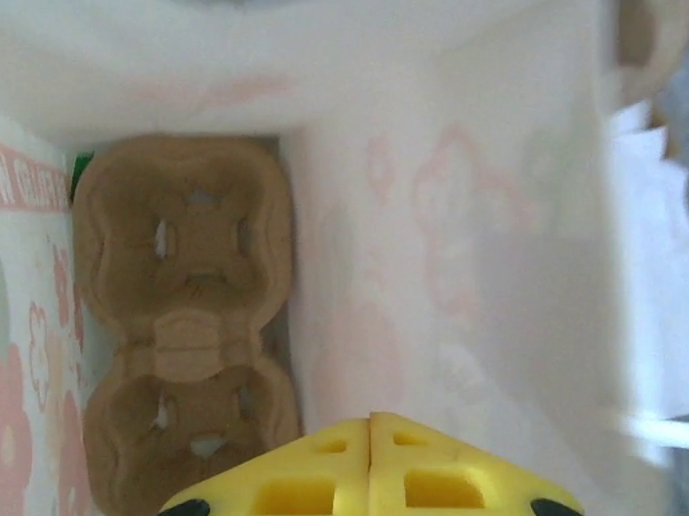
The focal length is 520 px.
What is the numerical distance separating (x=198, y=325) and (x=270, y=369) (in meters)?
0.04

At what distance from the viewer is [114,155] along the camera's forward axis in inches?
10.19

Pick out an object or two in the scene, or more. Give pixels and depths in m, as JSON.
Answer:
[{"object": "cardboard carrier", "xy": [183, 322], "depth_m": 0.270}]

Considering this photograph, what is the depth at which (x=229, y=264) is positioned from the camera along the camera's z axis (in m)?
0.30

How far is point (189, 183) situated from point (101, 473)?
159mm

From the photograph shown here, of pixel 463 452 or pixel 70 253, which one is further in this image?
pixel 70 253

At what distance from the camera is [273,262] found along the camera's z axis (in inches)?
10.63

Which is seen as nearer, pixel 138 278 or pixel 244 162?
pixel 244 162

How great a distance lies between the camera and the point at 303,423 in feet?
0.96

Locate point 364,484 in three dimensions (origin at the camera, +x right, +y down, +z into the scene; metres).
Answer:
(0.003, 0.029, 0.067)

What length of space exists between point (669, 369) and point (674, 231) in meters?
0.10

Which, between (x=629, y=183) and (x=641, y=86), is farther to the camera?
(x=629, y=183)

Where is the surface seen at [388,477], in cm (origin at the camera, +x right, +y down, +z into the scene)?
(0.6, 2.9, 6.9)

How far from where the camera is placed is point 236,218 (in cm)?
29.8

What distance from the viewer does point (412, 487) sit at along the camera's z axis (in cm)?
7.2

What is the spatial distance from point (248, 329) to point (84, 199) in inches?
4.05

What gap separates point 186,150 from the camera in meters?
0.26

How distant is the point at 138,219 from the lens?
0.28 meters
